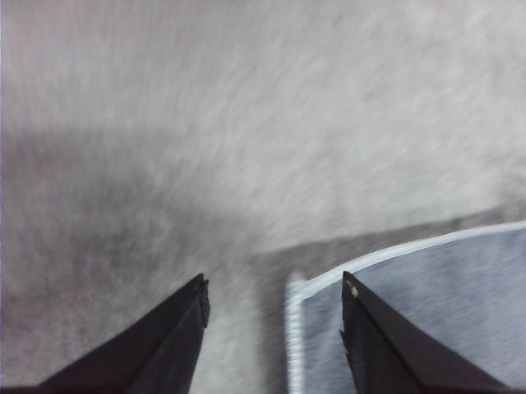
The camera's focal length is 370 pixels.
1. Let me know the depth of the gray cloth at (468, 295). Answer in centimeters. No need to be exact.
23 centimetres
